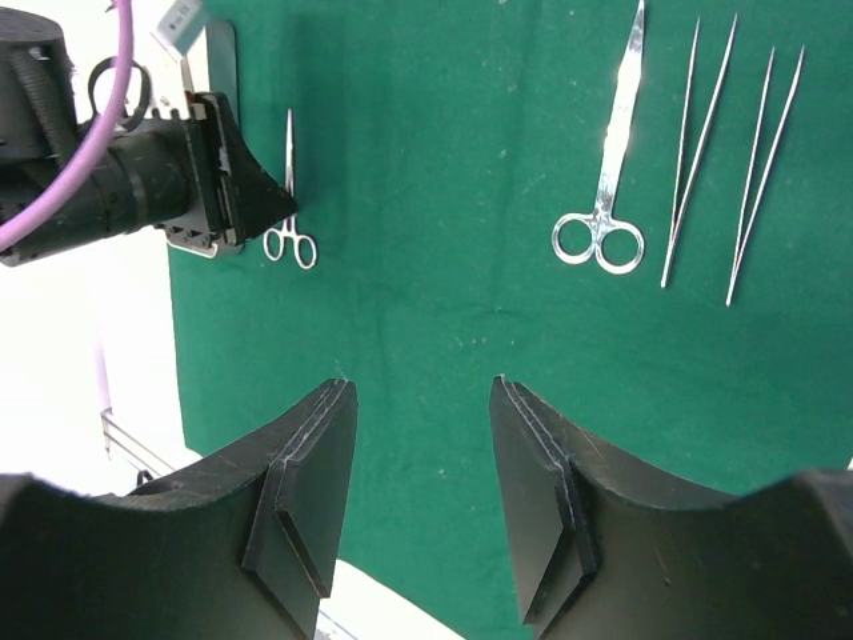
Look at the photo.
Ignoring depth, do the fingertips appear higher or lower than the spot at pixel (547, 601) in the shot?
higher
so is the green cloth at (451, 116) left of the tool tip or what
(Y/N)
N
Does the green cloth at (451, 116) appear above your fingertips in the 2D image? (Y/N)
Y
